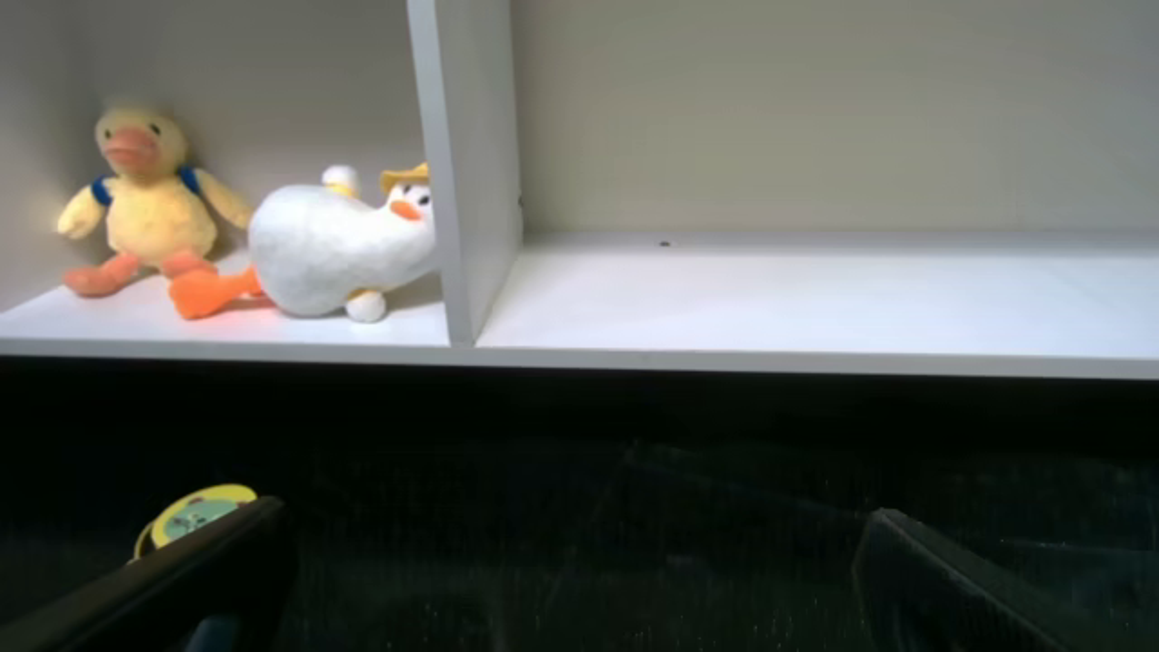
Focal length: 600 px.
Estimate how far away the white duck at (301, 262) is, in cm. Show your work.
True size ≈ 7.5 cm
Edge pixels: (299, 186), (304, 315)
Size in the image = √((304 - 299)² + (315 - 186)²) = 129 px
Distance = focal length · true size / size in the image = 600 · 7.5 / 129 = 34.9 cm
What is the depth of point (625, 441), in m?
0.38
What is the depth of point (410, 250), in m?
0.34
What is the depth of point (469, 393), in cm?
43.9
